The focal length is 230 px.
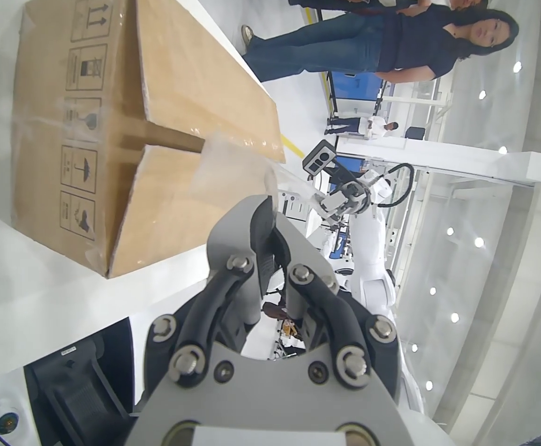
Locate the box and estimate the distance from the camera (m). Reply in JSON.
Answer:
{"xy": [105, 121], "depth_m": 0.154}

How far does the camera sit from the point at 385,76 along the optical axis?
1338mm

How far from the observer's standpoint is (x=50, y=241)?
0.199 m

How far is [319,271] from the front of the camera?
9.1 cm

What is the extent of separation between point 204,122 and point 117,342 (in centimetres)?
89.1

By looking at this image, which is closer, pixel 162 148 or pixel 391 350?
pixel 391 350

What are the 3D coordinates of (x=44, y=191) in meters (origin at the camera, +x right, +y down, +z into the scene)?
(-0.207, -0.028, 0.192)

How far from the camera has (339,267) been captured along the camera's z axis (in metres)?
2.192

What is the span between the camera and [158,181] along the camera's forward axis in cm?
17.9

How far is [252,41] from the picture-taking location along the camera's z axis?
156.2cm

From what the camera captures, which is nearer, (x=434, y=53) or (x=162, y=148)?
(x=162, y=148)

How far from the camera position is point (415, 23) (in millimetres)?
1102

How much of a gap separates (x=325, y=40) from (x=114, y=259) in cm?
177.3

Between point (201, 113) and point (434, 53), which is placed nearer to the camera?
point (201, 113)

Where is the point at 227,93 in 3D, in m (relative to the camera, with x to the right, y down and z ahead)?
(-0.049, -0.146, 0.246)

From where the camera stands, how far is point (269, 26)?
5.898ft

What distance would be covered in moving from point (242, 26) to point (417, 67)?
118.1 cm

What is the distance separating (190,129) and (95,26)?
9.6 cm
